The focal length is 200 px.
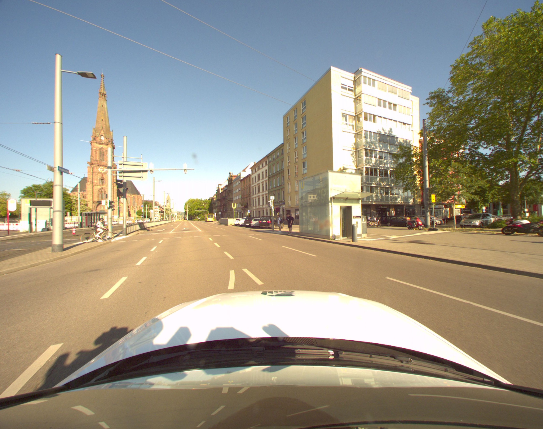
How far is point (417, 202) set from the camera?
120ft

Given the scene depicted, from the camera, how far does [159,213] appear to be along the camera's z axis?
189 feet

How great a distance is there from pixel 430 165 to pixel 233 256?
2441 centimetres

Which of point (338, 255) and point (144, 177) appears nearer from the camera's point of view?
point (338, 255)

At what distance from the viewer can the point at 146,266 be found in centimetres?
643

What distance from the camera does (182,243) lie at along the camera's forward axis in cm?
1196

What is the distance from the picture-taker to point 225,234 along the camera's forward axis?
16789 mm

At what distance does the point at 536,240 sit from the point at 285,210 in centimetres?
3480

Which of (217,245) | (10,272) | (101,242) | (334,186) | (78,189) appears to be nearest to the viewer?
(10,272)

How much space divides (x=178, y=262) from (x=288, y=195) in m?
35.6

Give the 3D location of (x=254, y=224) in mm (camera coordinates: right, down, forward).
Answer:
(-2966, 1534, 28256)

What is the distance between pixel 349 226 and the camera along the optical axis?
13.6 metres

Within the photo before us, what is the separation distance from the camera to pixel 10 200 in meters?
19.8

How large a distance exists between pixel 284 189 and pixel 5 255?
37.4m

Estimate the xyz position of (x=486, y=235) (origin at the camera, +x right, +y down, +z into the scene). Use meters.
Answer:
(13.02, 1.37, 12.54)

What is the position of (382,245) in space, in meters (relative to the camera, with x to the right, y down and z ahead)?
(5.13, 1.53, 9.71)

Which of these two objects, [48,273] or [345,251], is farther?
[345,251]

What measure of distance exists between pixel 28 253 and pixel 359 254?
620 inches

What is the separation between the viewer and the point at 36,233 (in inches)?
844

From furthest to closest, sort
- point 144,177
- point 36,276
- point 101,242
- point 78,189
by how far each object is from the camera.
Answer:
point 78,189 → point 144,177 → point 101,242 → point 36,276

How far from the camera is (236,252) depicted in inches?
334

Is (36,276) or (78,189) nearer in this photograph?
(36,276)

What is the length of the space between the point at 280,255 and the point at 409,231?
557 inches
